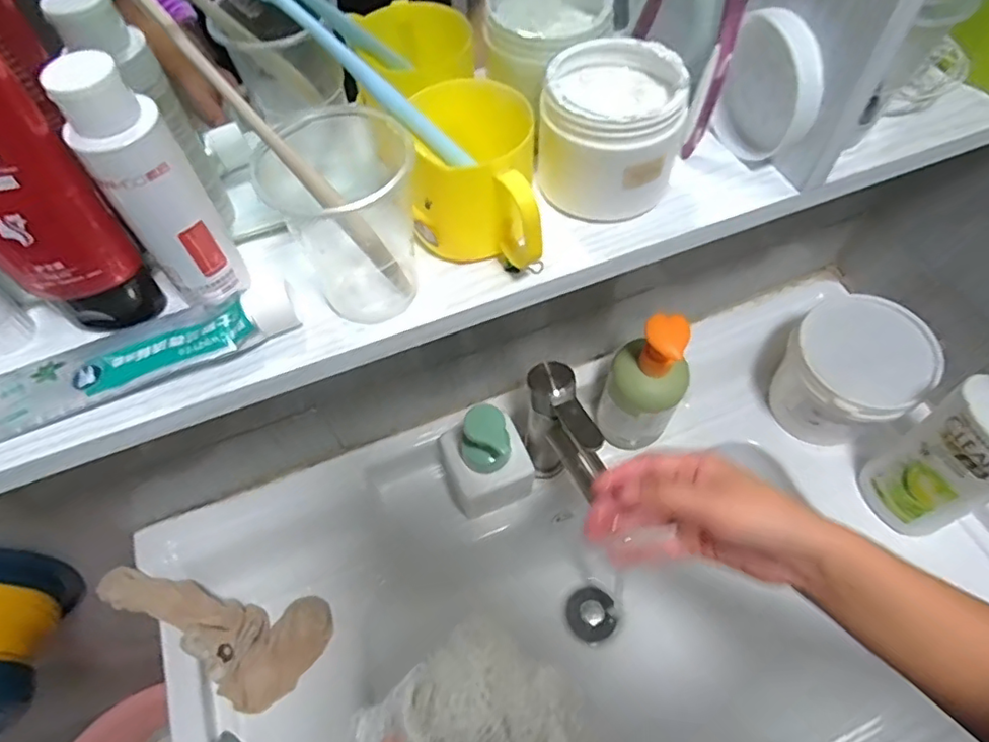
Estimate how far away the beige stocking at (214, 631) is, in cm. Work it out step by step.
Opposite edges: (97, 594), (332, 631)
True size ≈ 21.8 cm
Apparent size = sqrt((332 - 97)^2 + (631 - 594)^2) = 238 px
Focal length ≈ 600 px
Distance from the camera = focal length * true size / apparent size = 600 * 21.8 / 238 = 55.0 cm
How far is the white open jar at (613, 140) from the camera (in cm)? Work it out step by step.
Opposite edges: (613, 36), (612, 222)
True size ≈ 10.5 cm
Apparent size = sqrt((613 - 612)^2 + (222 - 36)^2) = 186 px
Distance from the camera = focal length * true size / apparent size = 600 * 10.5 / 186 = 33.9 cm
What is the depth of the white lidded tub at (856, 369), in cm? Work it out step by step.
Opposite edges: (775, 371), (944, 371)
True size ≈ 17.6 cm
Apparent size = 944 - 775 = 169 px
Distance from the camera = focal length * true size / apparent size = 600 * 17.6 / 169 = 62.5 cm
